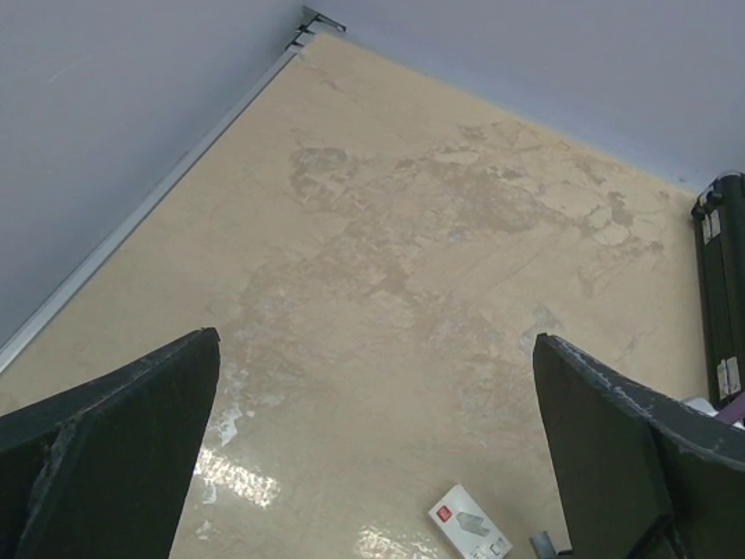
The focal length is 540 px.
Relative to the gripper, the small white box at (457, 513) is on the right.
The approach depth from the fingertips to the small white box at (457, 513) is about 1.3 inches.
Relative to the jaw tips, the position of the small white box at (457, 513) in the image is lower.
